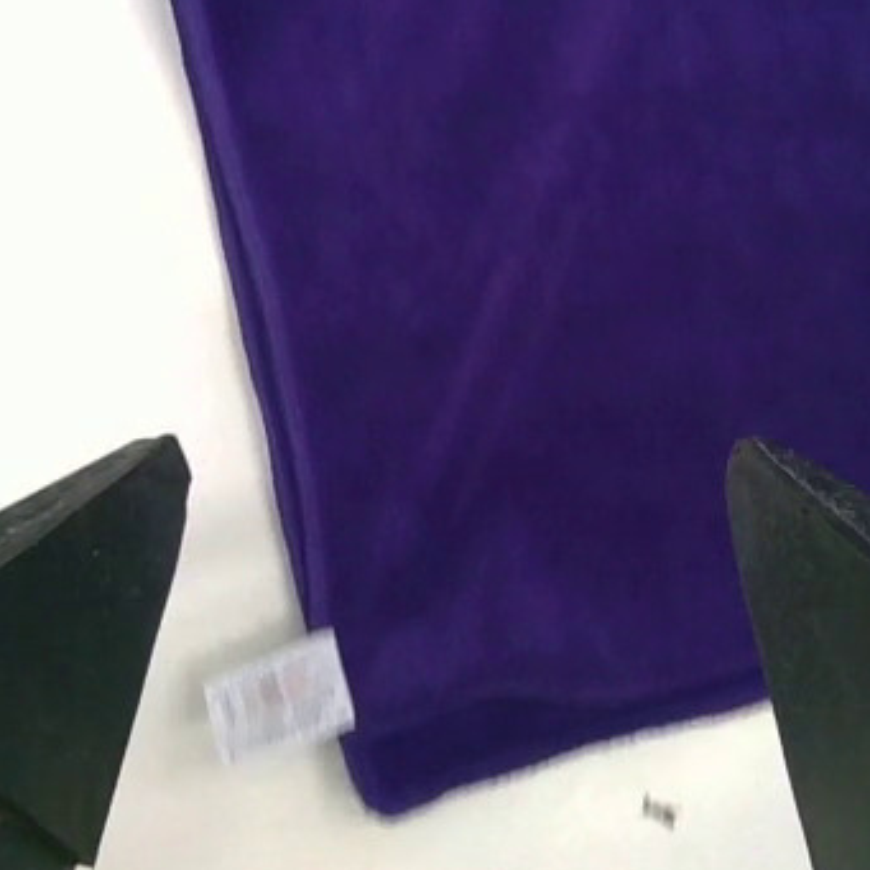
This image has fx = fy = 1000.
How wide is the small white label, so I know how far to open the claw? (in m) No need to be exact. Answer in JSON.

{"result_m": 0.02}

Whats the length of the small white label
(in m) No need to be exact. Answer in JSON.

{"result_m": 0.04}

